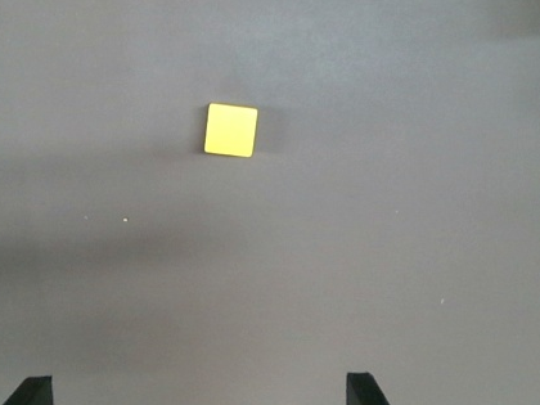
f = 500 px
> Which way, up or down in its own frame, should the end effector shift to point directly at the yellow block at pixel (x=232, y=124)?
up
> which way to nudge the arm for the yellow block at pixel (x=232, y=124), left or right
right
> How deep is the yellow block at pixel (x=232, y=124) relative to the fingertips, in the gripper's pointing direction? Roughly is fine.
14in
